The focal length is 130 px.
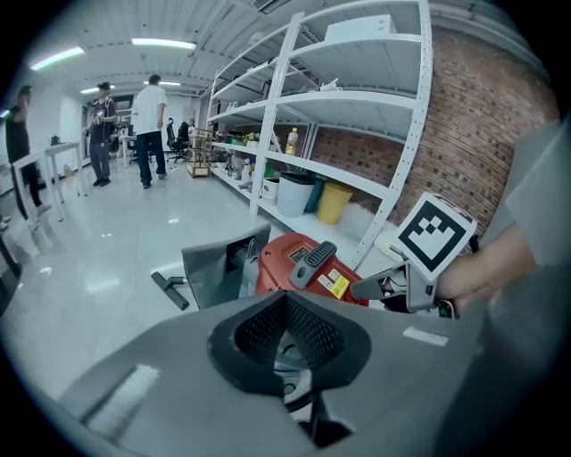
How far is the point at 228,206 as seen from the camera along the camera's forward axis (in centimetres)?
133.2

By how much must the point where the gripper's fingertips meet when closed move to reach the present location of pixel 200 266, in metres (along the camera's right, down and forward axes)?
(-0.198, 0.036, 0.155)

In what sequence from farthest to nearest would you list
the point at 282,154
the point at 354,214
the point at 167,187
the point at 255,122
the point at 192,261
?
the point at 255,122, the point at 167,187, the point at 354,214, the point at 282,154, the point at 192,261

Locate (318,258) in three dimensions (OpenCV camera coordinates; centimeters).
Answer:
(5.7, 5.7, 23.3)

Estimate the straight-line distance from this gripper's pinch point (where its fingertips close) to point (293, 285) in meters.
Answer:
0.113

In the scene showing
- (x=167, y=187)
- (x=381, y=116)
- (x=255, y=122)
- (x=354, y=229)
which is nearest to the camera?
(x=381, y=116)

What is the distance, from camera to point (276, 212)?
3.408ft

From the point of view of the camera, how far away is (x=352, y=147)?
3.576ft

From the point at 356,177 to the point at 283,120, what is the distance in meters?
1.430

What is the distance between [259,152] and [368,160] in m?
0.962

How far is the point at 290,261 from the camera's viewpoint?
25.5cm

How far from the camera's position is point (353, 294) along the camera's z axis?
0.647ft

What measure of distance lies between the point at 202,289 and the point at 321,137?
1.594 metres

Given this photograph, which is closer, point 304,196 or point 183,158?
point 304,196

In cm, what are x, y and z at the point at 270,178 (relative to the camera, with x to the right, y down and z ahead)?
(-13.4, -41.8, 114.6)

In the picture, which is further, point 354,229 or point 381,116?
point 354,229

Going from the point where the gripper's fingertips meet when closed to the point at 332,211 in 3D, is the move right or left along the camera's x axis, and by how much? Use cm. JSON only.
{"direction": "right", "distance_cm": 33.9}

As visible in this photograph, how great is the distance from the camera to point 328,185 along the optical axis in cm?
99.1

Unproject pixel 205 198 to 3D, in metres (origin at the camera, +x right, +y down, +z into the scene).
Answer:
(-0.907, -0.314, 1.378)

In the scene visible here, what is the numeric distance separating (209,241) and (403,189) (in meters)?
1.550

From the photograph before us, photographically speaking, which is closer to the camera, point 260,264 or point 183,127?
point 260,264

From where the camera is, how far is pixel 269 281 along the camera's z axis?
0.757ft

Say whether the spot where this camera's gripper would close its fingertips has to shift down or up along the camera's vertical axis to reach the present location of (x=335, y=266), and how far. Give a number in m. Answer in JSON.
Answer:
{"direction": "down", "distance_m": 0.036}

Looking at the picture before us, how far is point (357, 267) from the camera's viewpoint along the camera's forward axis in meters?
0.656

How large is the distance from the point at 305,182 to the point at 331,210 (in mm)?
294

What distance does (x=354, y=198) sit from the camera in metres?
1.194

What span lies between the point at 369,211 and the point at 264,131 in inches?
44.50
